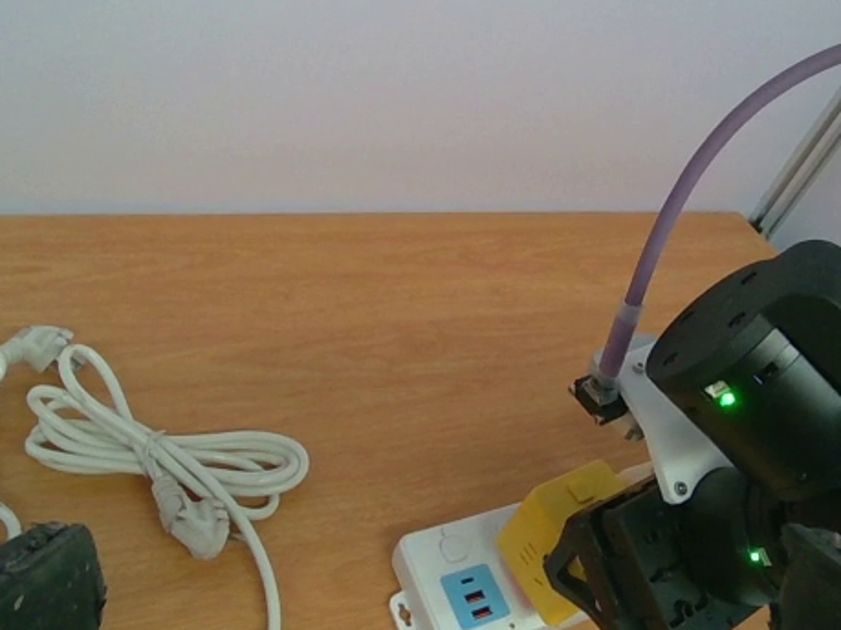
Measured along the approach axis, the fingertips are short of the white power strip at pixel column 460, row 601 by 23 cm.
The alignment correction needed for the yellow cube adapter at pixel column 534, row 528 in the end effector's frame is 5 cm right and 20 cm down.
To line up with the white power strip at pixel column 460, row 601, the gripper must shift right.
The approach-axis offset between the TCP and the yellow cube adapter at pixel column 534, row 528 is 23 cm.
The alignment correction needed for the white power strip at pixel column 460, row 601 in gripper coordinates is 1 cm right and 26 cm down.
